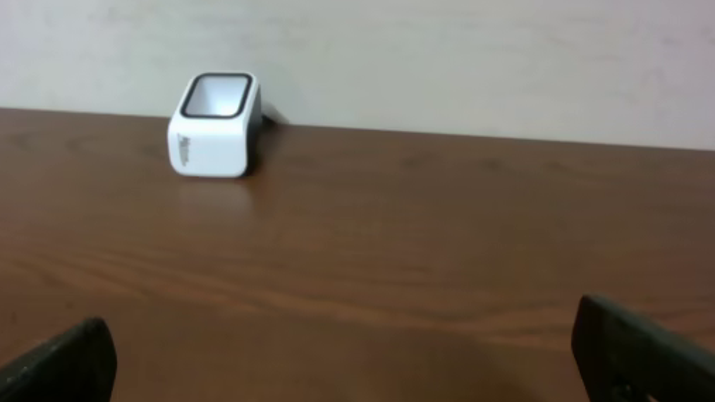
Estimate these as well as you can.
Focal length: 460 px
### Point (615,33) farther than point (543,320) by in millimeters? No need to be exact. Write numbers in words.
One hundred seventy-eight millimetres.

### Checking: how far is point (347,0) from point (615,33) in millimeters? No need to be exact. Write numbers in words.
Three hundred one millimetres.

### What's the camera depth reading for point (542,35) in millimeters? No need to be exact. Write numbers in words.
Five hundred twenty-one millimetres.

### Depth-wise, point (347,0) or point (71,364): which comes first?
Point (71,364).

